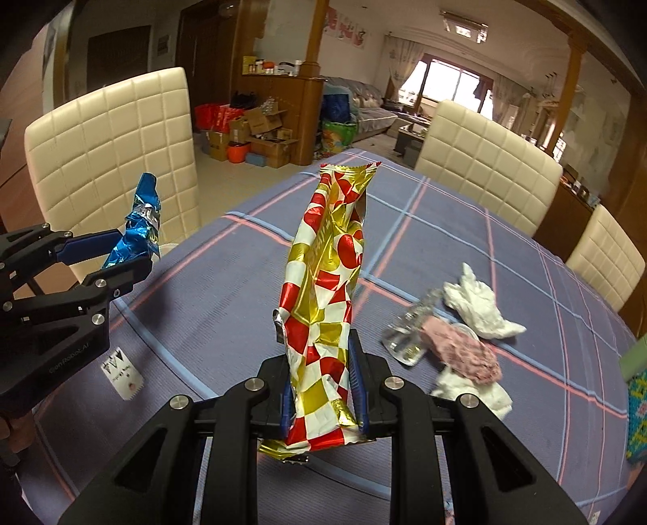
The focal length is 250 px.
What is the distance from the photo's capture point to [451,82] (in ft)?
11.899

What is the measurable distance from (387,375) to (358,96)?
4762mm

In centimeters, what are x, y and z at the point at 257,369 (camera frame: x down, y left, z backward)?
(6.7, 4.7, -16.4)

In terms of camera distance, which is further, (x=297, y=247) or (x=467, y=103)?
(x=467, y=103)

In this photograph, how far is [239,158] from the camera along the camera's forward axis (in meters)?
2.078

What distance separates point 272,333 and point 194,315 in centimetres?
6.8

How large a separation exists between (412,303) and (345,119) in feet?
8.734

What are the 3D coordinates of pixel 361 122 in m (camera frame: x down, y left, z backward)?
(-1.974, -0.497, -2.757)

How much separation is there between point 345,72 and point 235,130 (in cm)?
280.4

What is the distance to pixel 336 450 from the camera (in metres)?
0.132

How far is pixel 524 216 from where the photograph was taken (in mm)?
494

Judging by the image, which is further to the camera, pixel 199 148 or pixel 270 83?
pixel 199 148

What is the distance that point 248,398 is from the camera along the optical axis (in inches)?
2.71

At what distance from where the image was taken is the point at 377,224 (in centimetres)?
31.3

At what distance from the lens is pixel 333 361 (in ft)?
0.322

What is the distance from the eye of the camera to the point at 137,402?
0.402 feet

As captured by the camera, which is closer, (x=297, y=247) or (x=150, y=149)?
(x=297, y=247)
